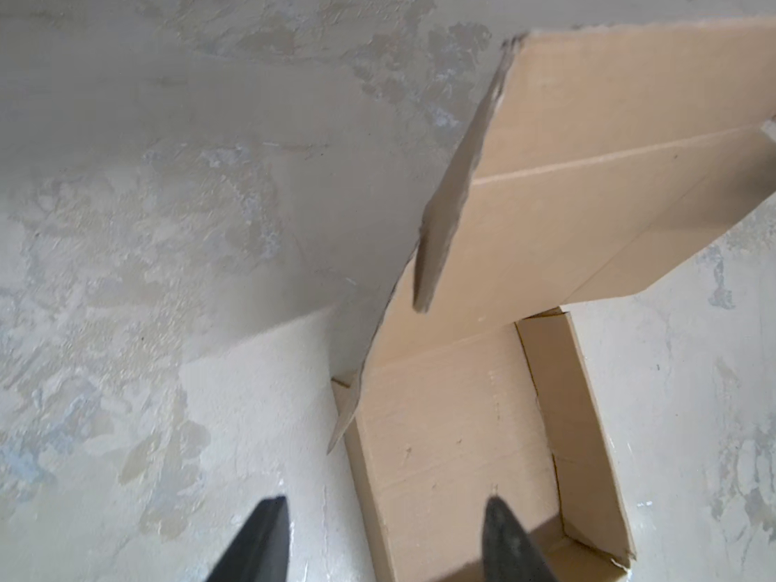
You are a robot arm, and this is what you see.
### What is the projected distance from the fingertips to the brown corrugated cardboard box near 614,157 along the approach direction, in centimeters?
about 8.6 cm

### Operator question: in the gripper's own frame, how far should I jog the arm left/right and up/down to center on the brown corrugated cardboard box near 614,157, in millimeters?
right 77 mm, then up 47 mm

